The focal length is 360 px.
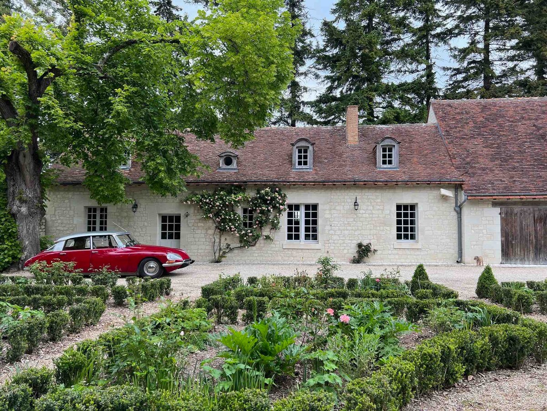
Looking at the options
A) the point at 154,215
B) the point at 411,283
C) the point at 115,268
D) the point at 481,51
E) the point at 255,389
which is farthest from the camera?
the point at 481,51

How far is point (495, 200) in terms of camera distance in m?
13.3

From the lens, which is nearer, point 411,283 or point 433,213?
point 411,283

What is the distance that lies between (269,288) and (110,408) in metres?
4.14

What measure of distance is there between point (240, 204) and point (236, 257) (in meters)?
2.16

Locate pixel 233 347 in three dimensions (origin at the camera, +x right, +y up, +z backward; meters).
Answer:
(-0.37, -1.33, -3.35)

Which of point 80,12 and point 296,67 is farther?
point 296,67

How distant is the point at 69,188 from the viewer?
14.9 m

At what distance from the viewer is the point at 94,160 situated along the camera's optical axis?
11820 mm

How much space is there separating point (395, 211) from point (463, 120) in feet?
20.3

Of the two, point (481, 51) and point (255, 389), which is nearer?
point (255, 389)

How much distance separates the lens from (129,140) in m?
12.0

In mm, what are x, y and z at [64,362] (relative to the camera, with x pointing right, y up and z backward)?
(-1833, -1377, -3123)

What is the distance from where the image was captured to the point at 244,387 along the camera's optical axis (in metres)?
3.07

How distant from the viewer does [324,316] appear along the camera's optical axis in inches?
219

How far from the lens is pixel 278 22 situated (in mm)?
11805

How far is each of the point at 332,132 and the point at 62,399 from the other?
15.7m

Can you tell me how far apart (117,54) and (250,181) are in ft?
21.0

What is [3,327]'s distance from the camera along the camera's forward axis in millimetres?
4285

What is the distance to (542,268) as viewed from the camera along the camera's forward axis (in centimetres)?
1261

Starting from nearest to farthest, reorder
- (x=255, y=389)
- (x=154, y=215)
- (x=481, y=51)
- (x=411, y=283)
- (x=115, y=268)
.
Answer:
(x=255, y=389) < (x=411, y=283) < (x=115, y=268) < (x=154, y=215) < (x=481, y=51)

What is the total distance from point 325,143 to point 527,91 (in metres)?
15.0

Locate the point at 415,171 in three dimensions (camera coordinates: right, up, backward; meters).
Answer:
(5.58, 1.32, -14.05)
